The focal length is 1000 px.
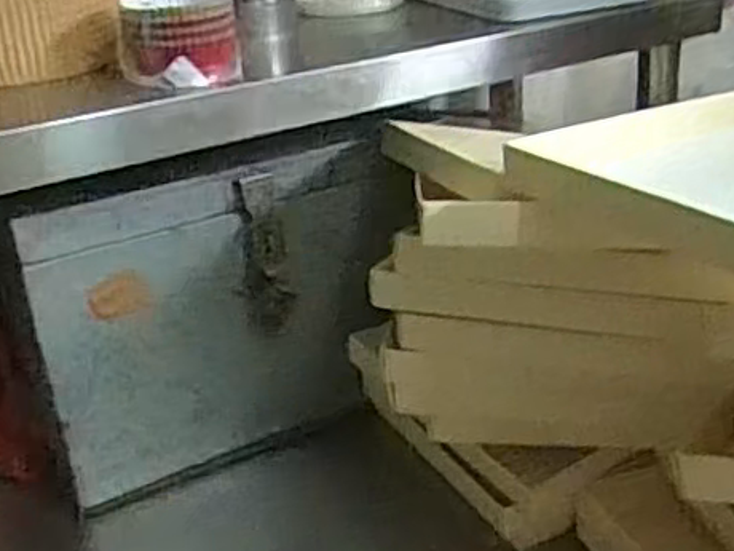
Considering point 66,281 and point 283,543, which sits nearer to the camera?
point 66,281

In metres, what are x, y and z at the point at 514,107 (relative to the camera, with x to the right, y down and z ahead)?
(0.159, -0.180, 1.072)

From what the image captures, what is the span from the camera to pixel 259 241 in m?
0.754

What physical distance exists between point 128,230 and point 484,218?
0.925ft

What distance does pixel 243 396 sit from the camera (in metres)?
0.810

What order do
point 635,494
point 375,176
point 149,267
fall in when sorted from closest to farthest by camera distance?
point 635,494 < point 149,267 < point 375,176

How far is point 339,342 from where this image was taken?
0.832m

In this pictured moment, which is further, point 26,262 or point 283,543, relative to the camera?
point 283,543

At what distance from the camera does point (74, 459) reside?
742mm

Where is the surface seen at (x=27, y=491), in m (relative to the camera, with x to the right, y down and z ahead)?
(-0.282, 0.179, 0.829)

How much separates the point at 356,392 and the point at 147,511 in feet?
0.664

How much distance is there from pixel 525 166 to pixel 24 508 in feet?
1.752

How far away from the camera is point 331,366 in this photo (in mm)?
839

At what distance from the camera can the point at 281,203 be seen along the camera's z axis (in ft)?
2.460

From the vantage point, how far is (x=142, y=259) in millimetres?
717

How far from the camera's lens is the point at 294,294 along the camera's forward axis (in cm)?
79.6

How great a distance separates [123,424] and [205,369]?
0.241 feet

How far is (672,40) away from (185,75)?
1.421ft

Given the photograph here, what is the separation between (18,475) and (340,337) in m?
0.290

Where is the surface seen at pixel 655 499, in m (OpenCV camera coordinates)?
(0.180, 0.140, 0.622)

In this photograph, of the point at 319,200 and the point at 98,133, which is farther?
the point at 319,200

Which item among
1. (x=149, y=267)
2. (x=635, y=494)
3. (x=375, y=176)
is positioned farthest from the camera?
(x=375, y=176)

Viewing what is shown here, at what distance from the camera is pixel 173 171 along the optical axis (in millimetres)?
701
